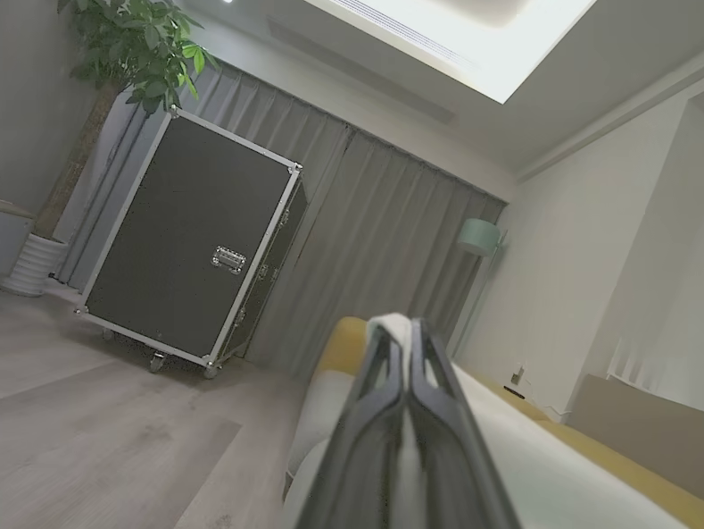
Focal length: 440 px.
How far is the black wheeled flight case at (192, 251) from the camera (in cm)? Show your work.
True size ≈ 115.7 cm
Opposite edges: (149, 347), (245, 139)
Size in the image = √((245 - 149)² + (347 - 139)²) = 229 px
Distance from the camera = focal length × true size / size in the image = 440 × 115.7 / 229 = 222.3 cm
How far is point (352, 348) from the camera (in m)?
2.540
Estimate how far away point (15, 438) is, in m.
1.222
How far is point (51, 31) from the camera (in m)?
2.160
